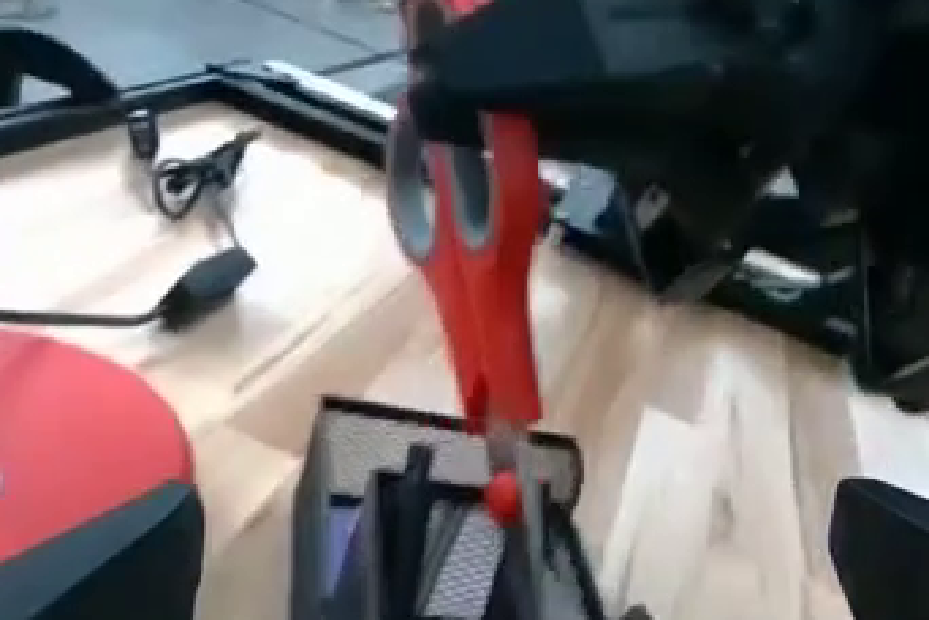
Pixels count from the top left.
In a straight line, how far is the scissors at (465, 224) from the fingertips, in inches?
Close to 3.5 inches.
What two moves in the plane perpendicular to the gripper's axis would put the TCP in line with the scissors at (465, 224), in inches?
The gripper should go 0.3 inches to the left and 0.9 inches up.
